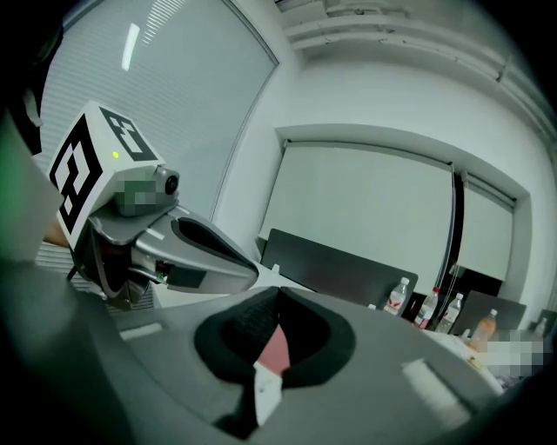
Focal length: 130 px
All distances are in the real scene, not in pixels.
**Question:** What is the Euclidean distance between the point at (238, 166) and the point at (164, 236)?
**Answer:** approximately 81.6 cm

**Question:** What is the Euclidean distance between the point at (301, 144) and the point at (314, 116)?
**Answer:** approximately 25.1 cm

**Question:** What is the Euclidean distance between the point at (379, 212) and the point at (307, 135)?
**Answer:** approximately 76.9 cm

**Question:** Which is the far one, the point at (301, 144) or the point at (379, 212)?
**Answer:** the point at (301, 144)

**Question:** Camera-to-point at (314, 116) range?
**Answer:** approximately 79.1 cm

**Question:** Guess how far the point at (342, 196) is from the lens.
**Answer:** approximately 79.4 cm

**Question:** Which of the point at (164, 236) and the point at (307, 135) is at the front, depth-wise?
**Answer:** the point at (164, 236)

